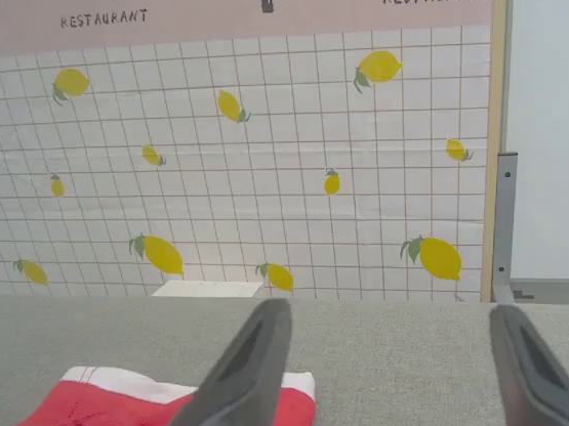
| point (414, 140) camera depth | 90.2 cm |
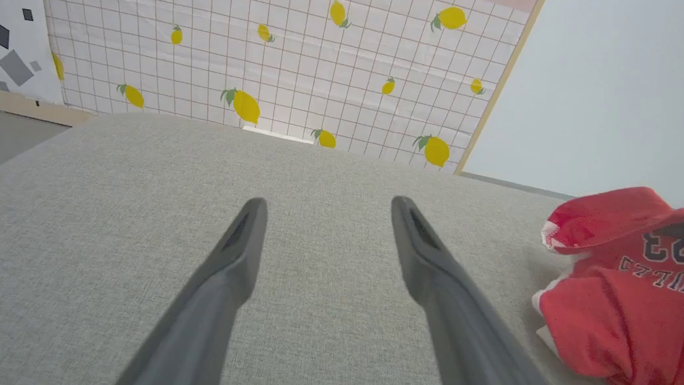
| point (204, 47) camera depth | 83.6 cm |
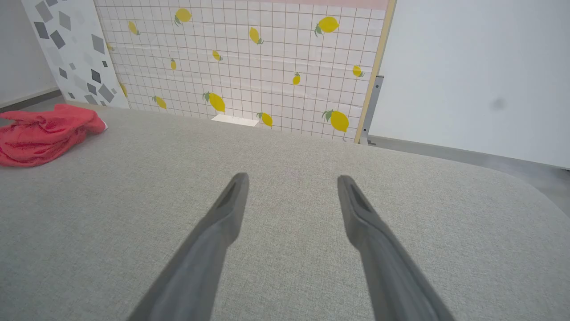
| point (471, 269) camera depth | 23.7 cm |
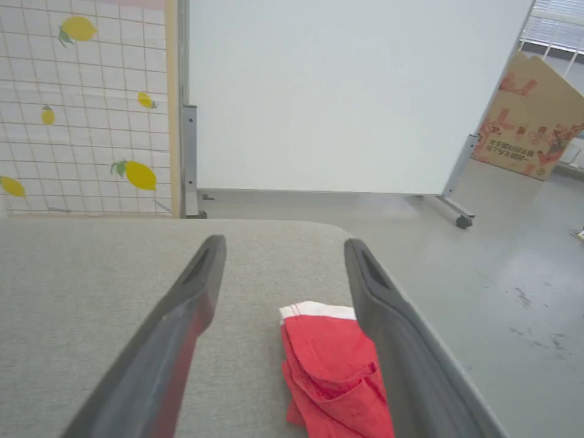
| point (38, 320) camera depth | 23.8 cm |
